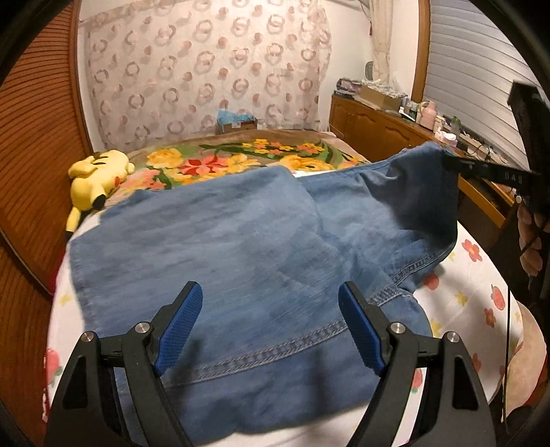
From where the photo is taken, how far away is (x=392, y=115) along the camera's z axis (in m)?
1.194

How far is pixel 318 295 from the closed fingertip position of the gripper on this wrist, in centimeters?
4.8

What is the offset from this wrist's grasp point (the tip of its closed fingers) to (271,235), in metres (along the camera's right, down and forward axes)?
(0.002, -0.032, 0.062)

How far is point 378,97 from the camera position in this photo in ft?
3.971

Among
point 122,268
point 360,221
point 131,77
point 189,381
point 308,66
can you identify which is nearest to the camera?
point 189,381

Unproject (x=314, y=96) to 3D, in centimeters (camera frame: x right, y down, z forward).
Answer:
(41.2, -122.1, 159.1)

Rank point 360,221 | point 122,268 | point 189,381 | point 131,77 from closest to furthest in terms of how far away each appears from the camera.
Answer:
1. point 189,381
2. point 122,268
3. point 360,221
4. point 131,77

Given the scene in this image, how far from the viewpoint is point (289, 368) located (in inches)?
4.51

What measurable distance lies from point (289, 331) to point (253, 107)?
1.818m

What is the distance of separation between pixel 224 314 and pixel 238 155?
918 millimetres

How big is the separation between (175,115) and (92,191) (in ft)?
4.006

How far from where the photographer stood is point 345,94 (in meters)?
1.509

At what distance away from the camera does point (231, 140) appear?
1094mm

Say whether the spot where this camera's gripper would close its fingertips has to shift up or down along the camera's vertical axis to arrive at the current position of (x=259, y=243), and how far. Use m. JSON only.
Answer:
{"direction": "up", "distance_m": 0.025}

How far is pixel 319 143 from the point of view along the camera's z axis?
1.140 m

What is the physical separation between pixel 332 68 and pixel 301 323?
82.30 inches

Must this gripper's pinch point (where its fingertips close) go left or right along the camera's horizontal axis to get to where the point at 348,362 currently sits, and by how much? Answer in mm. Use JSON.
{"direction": "right", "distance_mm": 52}

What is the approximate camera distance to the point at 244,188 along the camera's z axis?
0.227 m

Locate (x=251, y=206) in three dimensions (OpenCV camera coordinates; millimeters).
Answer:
(-18, -27, 217)

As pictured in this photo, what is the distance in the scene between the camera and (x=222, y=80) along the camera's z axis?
1346mm

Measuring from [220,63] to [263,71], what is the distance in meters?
0.357

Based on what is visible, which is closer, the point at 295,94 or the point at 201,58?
the point at 201,58

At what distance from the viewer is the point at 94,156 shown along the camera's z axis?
643 mm

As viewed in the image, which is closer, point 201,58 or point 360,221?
point 360,221

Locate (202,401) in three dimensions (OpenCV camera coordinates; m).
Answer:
(-0.038, 0.098, 0.090)

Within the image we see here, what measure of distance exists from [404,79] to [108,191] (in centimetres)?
207.4
